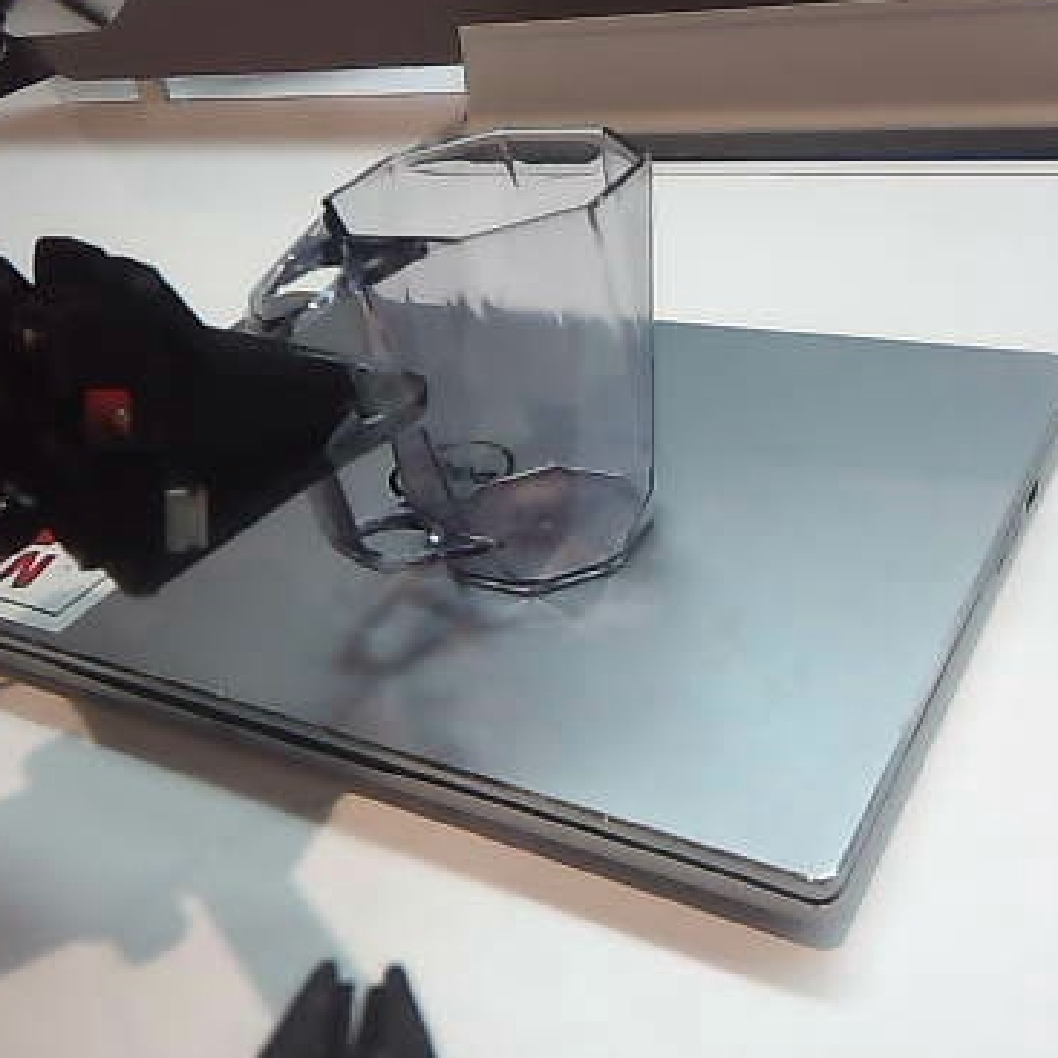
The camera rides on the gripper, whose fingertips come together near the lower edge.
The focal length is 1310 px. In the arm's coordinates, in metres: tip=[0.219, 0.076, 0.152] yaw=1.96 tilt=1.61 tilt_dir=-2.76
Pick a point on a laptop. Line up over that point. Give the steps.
Laptop: at (820, 601)
Where the gripper would land: below the picture
Gap right in the picture ≈ 0.071 m
Gap up in the picture ≈ 0.211 m
Picture right, in the arm's axes = (cos(yaw), sin(yaw)) = (cos(1.96), sin(1.96)) = (-0.379, 0.925)
Picture up, in the arm's axes = (-sin(yaw), cos(yaw)) = (-0.925, -0.379)
Move = gap right × picture right + gap up × picture up = 0.071 × (-0.379, 0.925) + 0.211 × (-0.925, -0.379) = (-0.222, -0.014) m
Goal = tip + move = (0.219, 0.076) + (-0.222, -0.014) = (-0.003, 0.062) m
Distance to move = √((-0.222)² + (-0.014)²) = 0.222 m
Lined up already (within 0.02 m)? 0.222 ≥ 0.02, so no
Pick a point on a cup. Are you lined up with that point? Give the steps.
Cup: at (517, 358)
Where the gripper would land: below the picture
Gap right in the picture ≈ 0.005 m
Gap up in the picture ≈ 0.216 m
Picture right, in the arm's axes = (cos(yaw), sin(yaw)) = (cos(1.96), sin(1.96)) = (-0.379, 0.925)
Picture up, in the arm's axes = (-sin(yaw), cos(yaw)) = (-0.925, -0.379)
Move = gap right × picture right + gap up × picture up = 0.005 × (-0.379, 0.925) + 0.216 × (-0.925, -0.379) = (-0.202, -0.077) m
Goal = tip + move = (0.219, 0.076) + (-0.202, -0.077) = (0.017, -0.001) m
Distance to move = √((-0.202)² + (-0.077)²) = 0.216 m
Lined up (within 0.02 m)? 0.216 ≥ 0.02, so no
